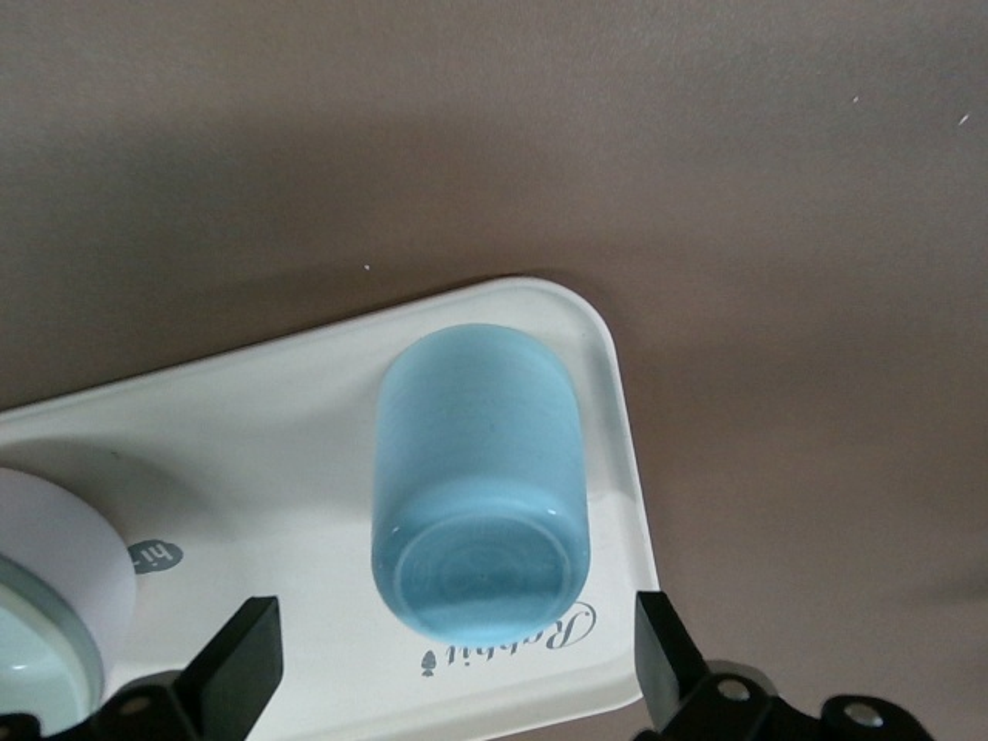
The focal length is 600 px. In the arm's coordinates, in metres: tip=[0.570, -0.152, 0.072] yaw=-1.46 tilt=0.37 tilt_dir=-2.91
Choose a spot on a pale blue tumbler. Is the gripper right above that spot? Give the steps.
Pale blue tumbler: at (482, 536)
Where the gripper would land: (461, 603)
Offset right in the image: about 0.007 m
Offset up in the image: about 0.032 m
Image right, in the arm's axes = (cos(yaw), sin(yaw)) = (cos(-1.46), sin(-1.46)) = (0.111, -0.994)
Image up, in the arm's axes = (-sin(yaw), cos(yaw)) = (0.994, 0.111)
Move = offset right * image right + offset up * image up = 0.007 * (0.111, -0.994) + 0.032 * (0.994, 0.111) = (0.033, -0.003) m
New position = tip + move = (0.570, -0.152) + (0.033, -0.003) = (0.603, -0.155) m
Length of the move = sqrt(0.033^2 + (-0.003)^2) = 0.033 m
Lined up (within 0.02 m)? 0.033 >= 0.02, so no
